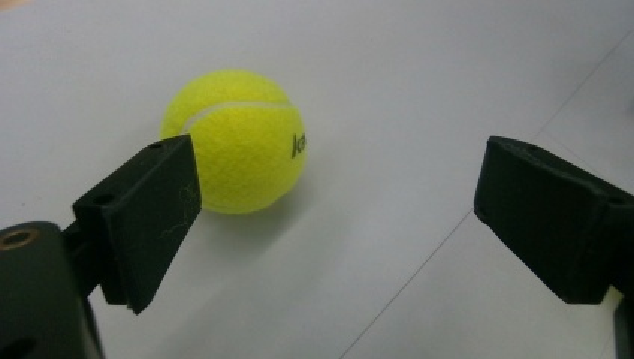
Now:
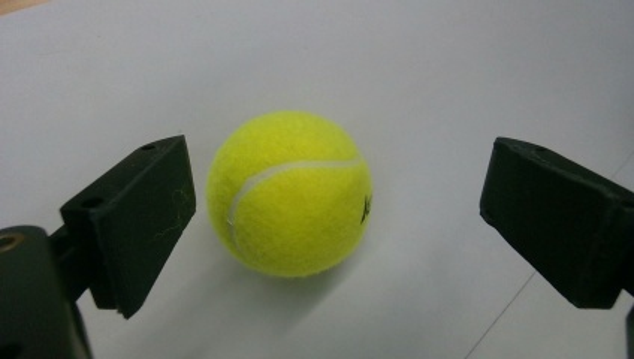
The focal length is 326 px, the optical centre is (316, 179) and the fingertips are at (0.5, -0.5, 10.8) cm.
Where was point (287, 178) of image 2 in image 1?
[219, 115]
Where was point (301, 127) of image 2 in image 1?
[233, 77]
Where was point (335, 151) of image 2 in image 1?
[263, 95]
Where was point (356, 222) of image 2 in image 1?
[286, 154]
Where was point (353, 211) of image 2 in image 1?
[281, 144]
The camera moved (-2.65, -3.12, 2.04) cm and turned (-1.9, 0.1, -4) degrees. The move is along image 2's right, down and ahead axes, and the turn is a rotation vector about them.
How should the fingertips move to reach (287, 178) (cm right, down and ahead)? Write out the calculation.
Same point in image 1: (219, 115)
Lens distortion: small
With the camera's turn undone = (219, 115) rotated by (1.9, -0.1, 4) degrees = (223, 97)
Disparity in y = 97 - 178 = -81 px
Pixels from centre = 97 - 179 = -82 px
Depth = (focal length * move down - pixels from centre * move ahead) / disparity = (326 * (-3.12) - (-82) * 2.04) / (-81) = (-1017.12 - (-167.28)) / (-81) = -849.84 / (-81) = 10.5 cm
Right of the camera = (x - centre x) * depth / focal length = (287 - 316) * 10.5 / 326 = -0.9 cm
Down from the camera = (y - centre y) * depth / focal length = (178 - 179) * 10.5 / 326 = 0.0 cm
Offset = (right, down, depth) - fingertips = (-0.9, 0.0, 10.5) - (0.5, -0.5, 10.8) = (-1.4, 0.5, -0.3) cm
Would closing now pinch that exact spot? yes
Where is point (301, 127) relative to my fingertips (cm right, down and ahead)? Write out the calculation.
Same point in image 1: (233, 77)
Lens distortion: small
With the camera's turn undone = (233, 77) rotated by (1.9, -0.1, 4) degrees = (239, 59)
Disparity in y = 59 - 127 = -68 px
Pixels from centre = 59 - 179 = -120 px
Depth = (focal length * move down - pixels from centre * move ahead) / disparity = (326 * (-3.12) - (-120) * 2.04) / (-68) = (-1017.12 - (-244.8)) / (-68) = -772.32 / (-68) = 11.4 cm
Right of the camera = (x - centre x) * depth / focal length = (301 - 316) * 11.4 / 326 = -0.5 cm
Down from the camera = (y - centre y) * depth / focal length = (127 - 179) * 11.4 / 326 = -1.8 cm
Offset = (right, down, depth) - fingertips = (-0.5, -1.8, 11.4) - (0.5, -0.5, 10.8) = (-1.0, -1.3, 0.6) cm
Would closing now pinch that exact spot? maybe
